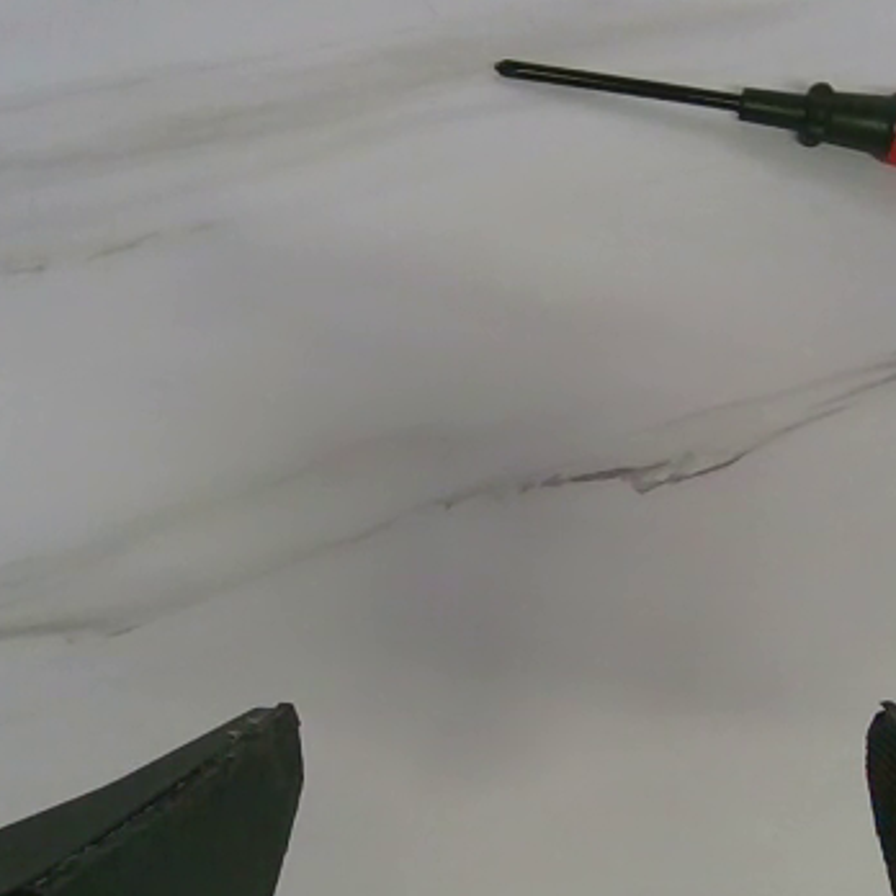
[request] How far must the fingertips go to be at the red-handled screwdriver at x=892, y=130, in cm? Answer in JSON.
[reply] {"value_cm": 21.1}
